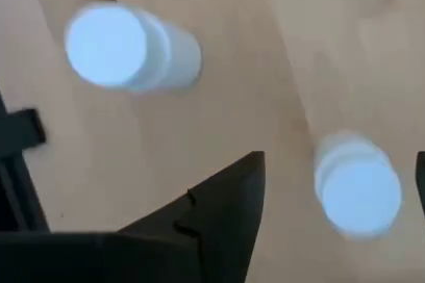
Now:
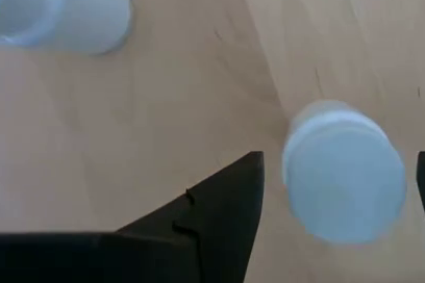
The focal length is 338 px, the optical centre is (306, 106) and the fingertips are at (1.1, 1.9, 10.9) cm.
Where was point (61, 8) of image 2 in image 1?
[168, 67]
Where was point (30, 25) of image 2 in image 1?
[147, 79]
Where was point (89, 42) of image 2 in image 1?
[175, 84]
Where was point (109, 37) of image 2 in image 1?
[185, 79]
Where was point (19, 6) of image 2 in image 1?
[150, 71]
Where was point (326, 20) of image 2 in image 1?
[345, 70]
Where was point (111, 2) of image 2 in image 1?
[188, 53]
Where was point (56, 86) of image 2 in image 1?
[140, 114]
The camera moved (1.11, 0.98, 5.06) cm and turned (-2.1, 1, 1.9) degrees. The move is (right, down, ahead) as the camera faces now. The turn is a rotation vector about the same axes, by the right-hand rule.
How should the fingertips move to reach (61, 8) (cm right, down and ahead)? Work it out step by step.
Match in image 1: (168, 67)
Lens distortion: small
Without the rotation = (168, 67) rotated by (2.1, -1, -1.9) degrees = (159, 59)
Disparity in x = 159 - 61 = 98 px
Pixels from centre = 159 - 306 = -147 px
Depth = (focal length * move right - pixels from centre * move ahead) / disparity = (338 * 1.11 - (-147) * 5.06) / 98 = (375.18 - (-743.82)) / 98 = 1119 / 98 = 11.4 cm
Right of the camera = (x - centre x) * depth / focal length = (61 - 306) * 11.4 / 338 = -8.3 cm
Down from the camera = (y - centre y) * depth / focal length = (8 - 106) * 11.4 / 338 = -3.3 cm
Offset = (right, down, depth) - fingertips = (-8.3, -3.3, 11.4) - (1.1, 1.9, 10.9) = (-9.4, -5.2, 0.5) cm
Between the fingers? no
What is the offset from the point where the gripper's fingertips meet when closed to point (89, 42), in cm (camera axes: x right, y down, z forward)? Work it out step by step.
Match in image 1: (175, 84)
Lens distortion: small
Without the rotation = (175, 84) rotated by (2.1, -1, -1.9) degrees = (167, 76)
Disparity in x = 167 - 89 = 78 px
Pixels from centre = 167 - 306 = -139 px
Depth = (focal length * move right - pixels from centre * move ahead) / disparity = (338 * 1.11 - (-139) * 5.06) / 78 = (375.18 - (-703.34)) / 78 = 1078.52 / 78 = 13.8 cm
Right of the camera = (x - centre x) * depth / focal length = (89 - 306) * 13.8 / 338 = -8.9 cm
Down from the camera = (y - centre y) * depth / focal length = (42 - 106) * 13.8 / 338 = -2.6 cm
Offset = (right, down, depth) - fingertips = (-8.9, -2.6, 13.8) - (1.1, 1.9, 10.9) = (-10.0, -4.5, 2.9) cm
Between the fingers? no
